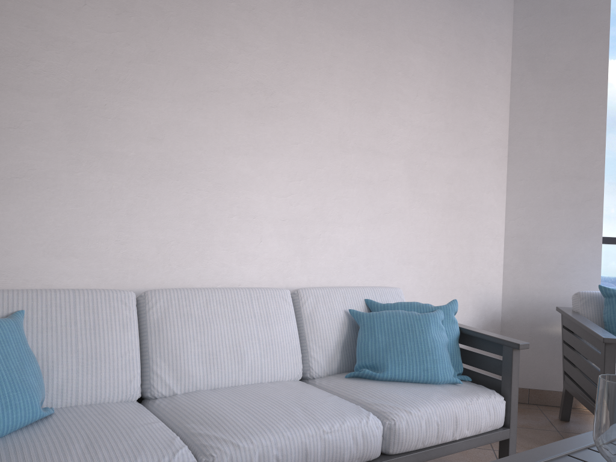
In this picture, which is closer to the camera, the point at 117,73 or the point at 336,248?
the point at 117,73

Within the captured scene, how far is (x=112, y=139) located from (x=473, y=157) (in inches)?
84.8

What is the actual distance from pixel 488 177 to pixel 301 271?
151 cm

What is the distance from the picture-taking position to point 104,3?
6.72 feet

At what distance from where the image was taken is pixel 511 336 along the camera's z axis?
3445 millimetres

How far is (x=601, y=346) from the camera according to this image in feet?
8.24

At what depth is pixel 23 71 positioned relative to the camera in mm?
1897

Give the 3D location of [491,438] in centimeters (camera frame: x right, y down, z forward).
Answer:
(73, 83, 212)

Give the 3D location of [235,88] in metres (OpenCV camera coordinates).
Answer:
(-0.32, -0.63, 2.37)

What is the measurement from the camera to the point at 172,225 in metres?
2.21

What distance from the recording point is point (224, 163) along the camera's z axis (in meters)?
2.34

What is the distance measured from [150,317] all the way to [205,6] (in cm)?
133

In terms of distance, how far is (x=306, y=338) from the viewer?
2276 millimetres

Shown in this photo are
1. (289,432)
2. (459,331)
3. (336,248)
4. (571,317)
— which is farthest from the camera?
(571,317)

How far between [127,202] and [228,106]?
614 mm

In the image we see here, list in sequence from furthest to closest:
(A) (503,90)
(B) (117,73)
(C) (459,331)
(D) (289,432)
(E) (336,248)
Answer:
(A) (503,90) → (E) (336,248) → (C) (459,331) → (B) (117,73) → (D) (289,432)

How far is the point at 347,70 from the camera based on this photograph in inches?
107

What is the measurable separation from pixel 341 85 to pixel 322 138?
301mm

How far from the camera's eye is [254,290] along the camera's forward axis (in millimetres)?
2215

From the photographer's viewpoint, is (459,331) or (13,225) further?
(459,331)

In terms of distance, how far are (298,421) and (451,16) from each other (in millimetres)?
2551

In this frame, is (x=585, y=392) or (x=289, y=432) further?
(x=585, y=392)

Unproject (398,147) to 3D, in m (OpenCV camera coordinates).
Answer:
(0.50, -0.46, 2.93)
